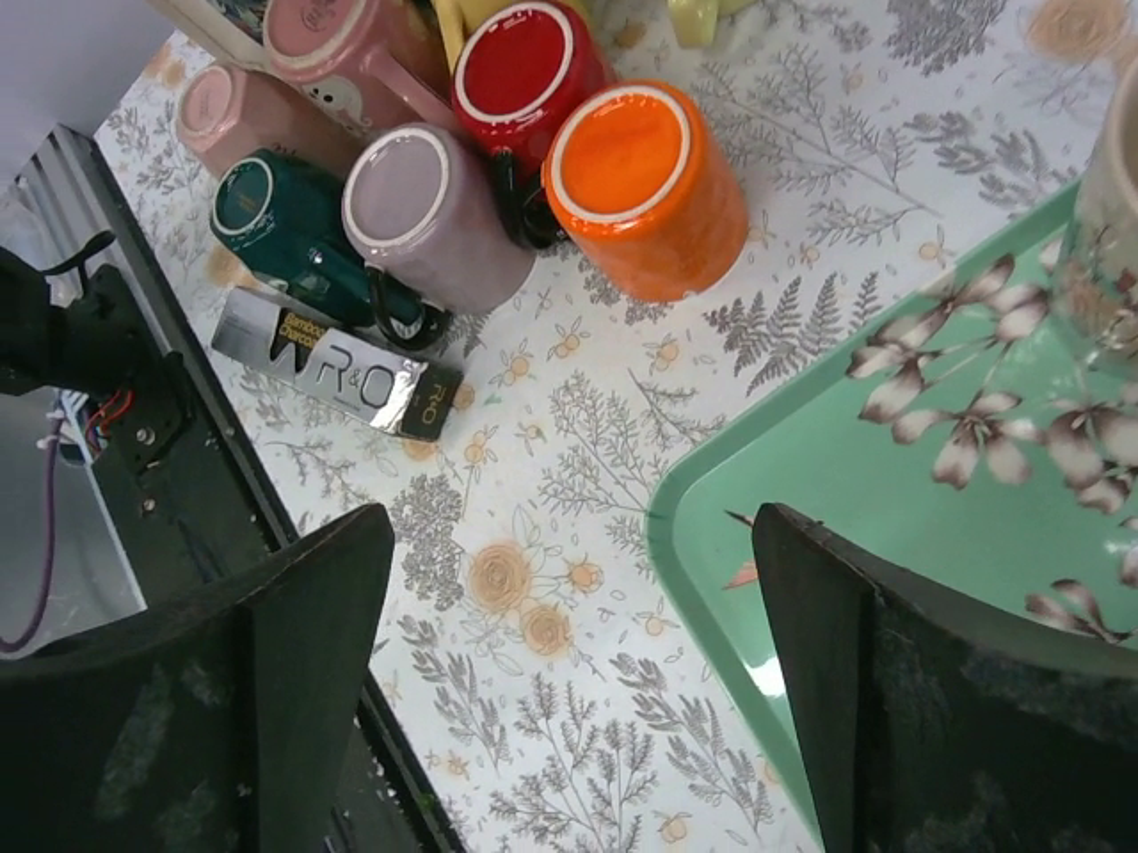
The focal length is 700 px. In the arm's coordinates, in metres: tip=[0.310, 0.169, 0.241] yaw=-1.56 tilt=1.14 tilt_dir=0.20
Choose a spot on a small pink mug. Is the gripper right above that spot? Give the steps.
Small pink mug: pixel (365, 57)
Spot straight below the gripper: (746, 568)
Offset right in the image ≈ -0.171 m
Offset up in the image ≈ 0.277 m
Image right, in the arm's axes = (cos(yaw), sin(yaw)) = (cos(-1.56), sin(-1.56)) = (0.011, -1.000)
Image up, in the arm's axes = (-sin(yaw), cos(yaw)) = (1.000, 0.011)
Move = offset right * image right + offset up * image up = -0.171 * (0.011, -1.000) + 0.277 * (1.000, 0.011) = (0.275, 0.174) m
Goal = tip + move = (0.310, 0.169) + (0.275, 0.174) = (0.585, 0.343) m
Length of the move = sqrt(0.275^2 + 0.174^2) = 0.325 m
Lined up (within 0.02 m)? 0.325 >= 0.02, so no
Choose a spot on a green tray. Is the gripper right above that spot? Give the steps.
Green tray: pixel (998, 541)
Spot straight below the gripper: (746, 568)
Offset right in the image ≈ 0.113 m
Offset up in the image ≈ 0.009 m
Image right, in the arm's axes = (cos(yaw), sin(yaw)) = (cos(-1.56), sin(-1.56)) = (0.011, -1.000)
Image up, in the arm's axes = (-sin(yaw), cos(yaw)) = (1.000, 0.011)
Move = offset right * image right + offset up * image up = 0.113 * (0.011, -1.000) + 0.009 * (1.000, 0.011) = (0.010, -0.113) m
Goal = tip + move = (0.310, 0.169) + (0.010, -0.113) = (0.320, 0.056) m
Length of the move = sqrt(0.010^2 + (-0.113)^2) = 0.113 m
Lined up (within 0.02 m)? 0.113 >= 0.02, so no
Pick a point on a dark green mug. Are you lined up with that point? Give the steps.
Dark green mug: pixel (274, 217)
Spot straight below the gripper: (746, 568)
Offset right in the image ≈ -0.226 m
Offset up in the image ≈ 0.191 m
Image right, in the arm's axes = (cos(yaw), sin(yaw)) = (cos(-1.56), sin(-1.56)) = (0.011, -1.000)
Image up, in the arm's axes = (-sin(yaw), cos(yaw)) = (1.000, 0.011)
Move = offset right * image right + offset up * image up = -0.226 * (0.011, -1.000) + 0.191 * (1.000, 0.011) = (0.189, 0.228) m
Goal = tip + move = (0.310, 0.169) + (0.189, 0.228) = (0.499, 0.397) m
Length of the move = sqrt(0.189^2 + 0.228^2) = 0.296 m
Lined up (within 0.02 m)? 0.296 >= 0.02, so no
